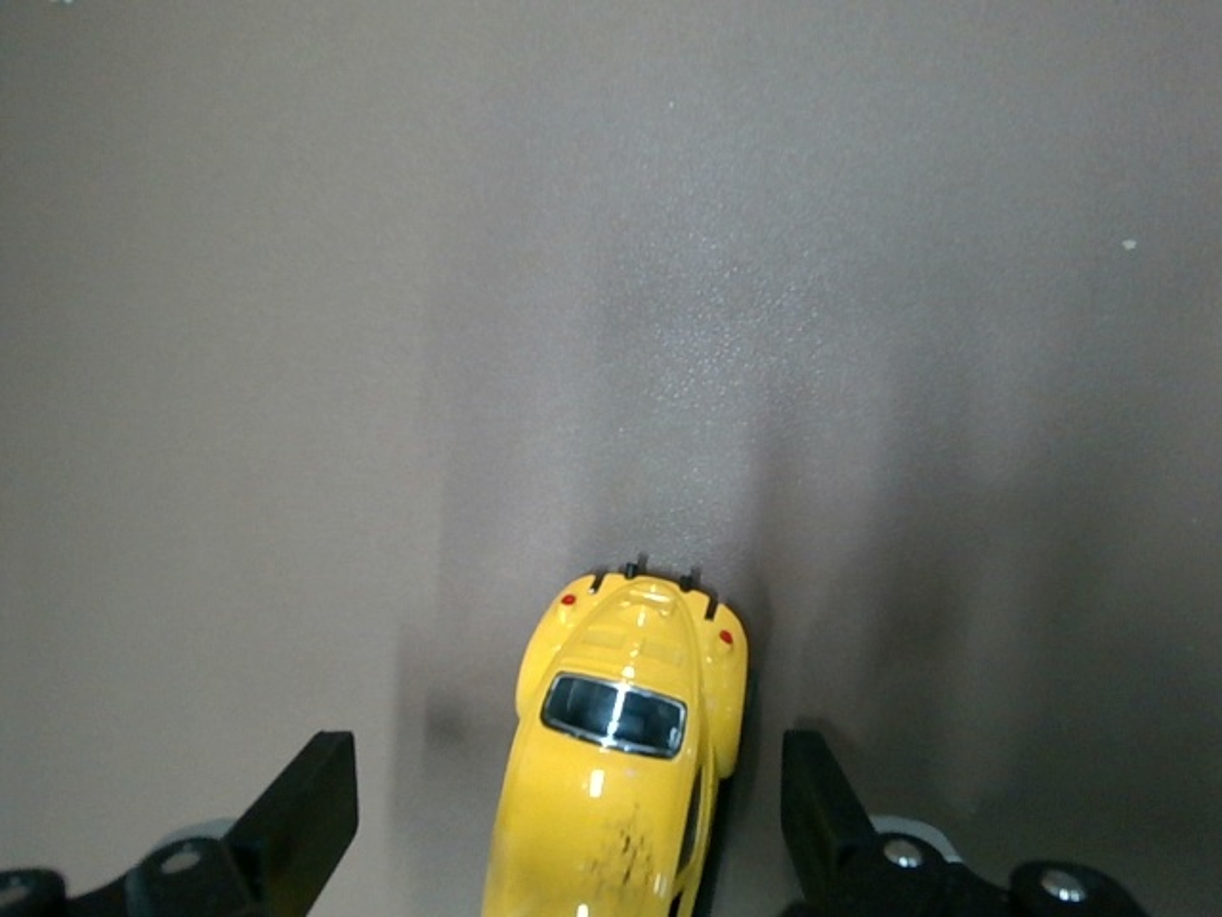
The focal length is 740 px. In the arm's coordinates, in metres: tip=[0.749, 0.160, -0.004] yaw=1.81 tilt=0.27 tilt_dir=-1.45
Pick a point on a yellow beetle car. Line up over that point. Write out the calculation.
Yellow beetle car: pixel (623, 765)
Spot straight below the gripper: (570, 746)
Gap right in the picture ≈ 0.022 m
Gap up in the picture ≈ 0.013 m (measured in the arm's xy plane; from this camera angle, the point appears below the landing spot)
Picture right, in the arm's axes = (cos(yaw), sin(yaw)) = (cos(1.81), sin(1.81)) = (-0.237, 0.972)
Picture up, in the arm's axes = (-sin(yaw), cos(yaw)) = (-0.972, -0.237)
Move = gap right × picture right + gap up × picture up = 0.022 × (-0.237, 0.972) + 0.013 × (-0.972, -0.237) = (-0.018, 0.018) m
Goal = tip + move = (0.749, 0.160) + (-0.018, 0.018) = (0.731, 0.178) m
Distance to move = √((-0.018)² + 0.018²) = 0.025 m
Already lined up (within 0.02 m)? 0.025 ≥ 0.02, so no
